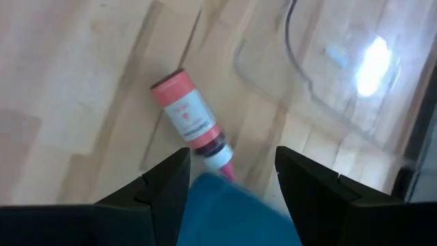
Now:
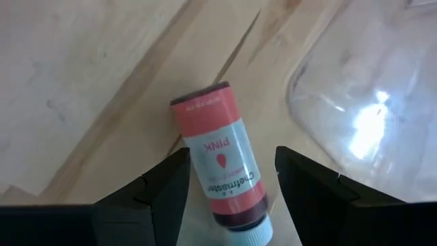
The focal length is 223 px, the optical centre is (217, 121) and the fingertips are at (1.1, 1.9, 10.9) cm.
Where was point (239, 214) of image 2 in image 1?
[206, 145]
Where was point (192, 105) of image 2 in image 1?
[161, 89]
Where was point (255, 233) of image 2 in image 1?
[219, 156]
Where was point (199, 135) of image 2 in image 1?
[170, 104]
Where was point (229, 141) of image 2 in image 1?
[188, 104]
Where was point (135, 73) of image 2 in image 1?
[125, 72]
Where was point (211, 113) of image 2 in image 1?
[173, 92]
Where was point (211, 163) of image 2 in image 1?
[180, 120]
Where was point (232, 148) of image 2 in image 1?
[191, 107]
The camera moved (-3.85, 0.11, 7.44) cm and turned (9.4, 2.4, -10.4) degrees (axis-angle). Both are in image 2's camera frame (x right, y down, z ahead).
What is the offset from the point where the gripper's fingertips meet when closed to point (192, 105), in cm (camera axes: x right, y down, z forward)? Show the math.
Same point in image 1: (161, 89)
Lens distortion: small
Without the rotation = (161, 89) rotated by (-9.4, -2.4, 10.4) degrees = (155, 115)
Disparity in x = 155 - 192 = -37 px
Pixels from centre = 155 - 217 = -62 px
Depth = (focal length × move right - pixels from centre × move ahead) / disparity = (223 × (-3.85) - (-62) × 7.44) / (-37) = (-858.55 - (-461.28)) / (-37) = -397.27 / (-37) = 10.7 cm
Right of the camera = (x - centre x) × depth / focal length = (192 - 217) × 10.7 / 223 = -1.2 cm
Down from the camera = (y - centre y) × depth / focal length = (105 - 121) × 10.7 / 223 = -0.8 cm
Offset = (right, down, depth) - fingertips = (-1.2, -0.8, 10.7) - (1.1, 1.9, 10.9) = (-2.3, -2.7, -0.2) cm
Would closing now pinch that exact spot? no
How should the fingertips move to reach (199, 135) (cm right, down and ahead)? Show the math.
Same point in image 1: (170, 104)
Lens distortion: small
Without the rotation = (170, 104) rotated by (-9.4, -2.4, 10.4) degrees = (161, 131)
Disparity in x = 161 - 199 = -38 px
Pixels from centre = 161 - 217 = -56 px
Depth = (focal length × move right - pixels from centre × move ahead) / disparity = (223 × (-3.85) - (-56) × 7.44) / (-38) = (-858.55 - (-416.64)) / (-38) = -441.91 / (-38) = 11.6 cm
Right of the camera = (x - centre x) × depth / focal length = (199 - 217) × 11.6 / 223 = -0.9 cm
Down from the camera = (y - centre y) × depth / focal length = (135 - 121) × 11.6 / 223 = 0.7 cm
Offset = (right, down, depth) - fingertips = (-0.9, 0.7, 11.6) - (1.1, 1.9, 10.9) = (-2.0, -1.2, 0.7) cm
Would closing now pinch that exact spot? maybe
